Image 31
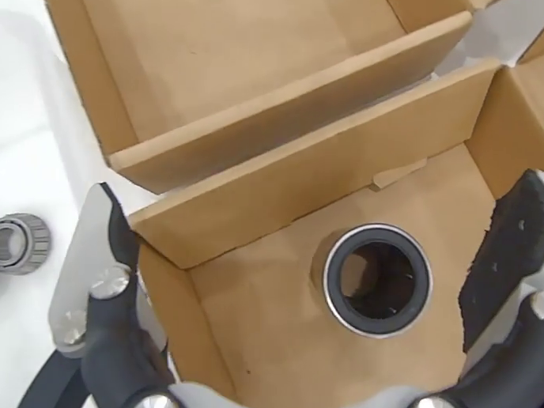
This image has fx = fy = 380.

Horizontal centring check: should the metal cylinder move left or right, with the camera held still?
left
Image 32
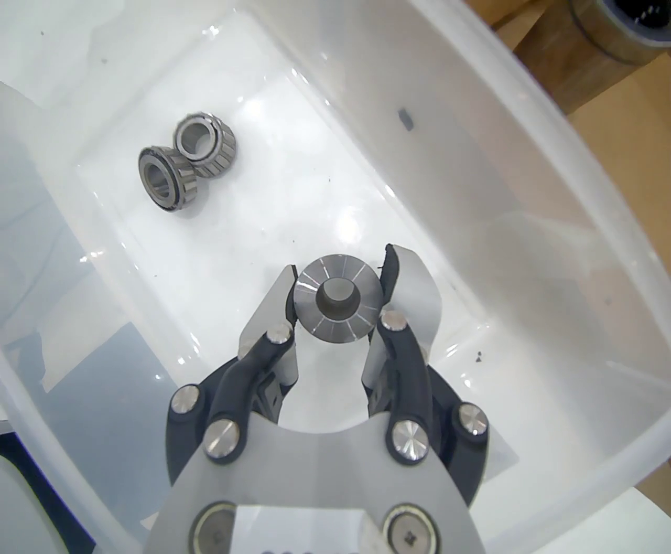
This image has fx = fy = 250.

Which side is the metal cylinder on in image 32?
right
